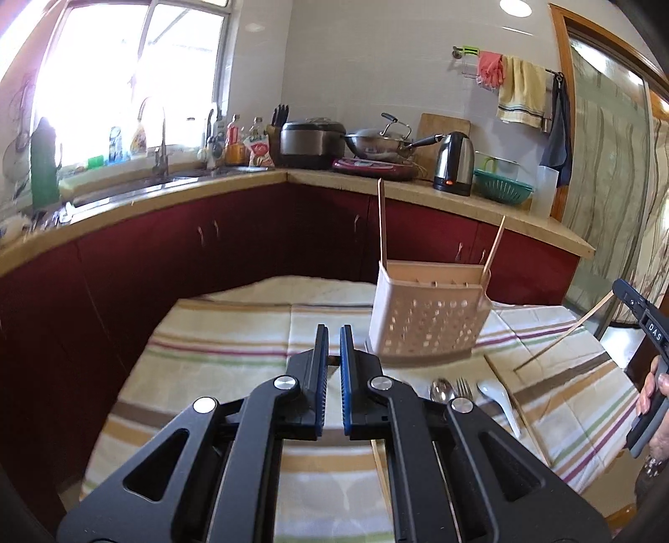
Work out how far pixel (441, 115) is from pixel (506, 201). Use a full sentence. Answer: Measured in 3D, the distance from pixel (441, 115) to pixel (506, 201) is 22.4 inches.
Camera distance of pixel (216, 230)? Use a full sentence. Answer: Looking through the camera, pixel (216, 230) is about 29.5 inches away.
How far away does pixel (543, 297) sit from the point where this was shot? Use a full sentence. Answer: From the viewpoint of this photo, pixel (543, 297) is 25.3 inches away.
